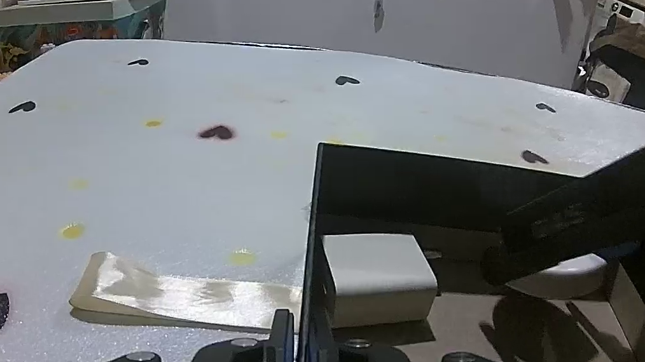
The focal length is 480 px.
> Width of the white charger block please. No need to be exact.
Around 0.05m
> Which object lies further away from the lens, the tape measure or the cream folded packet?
The cream folded packet
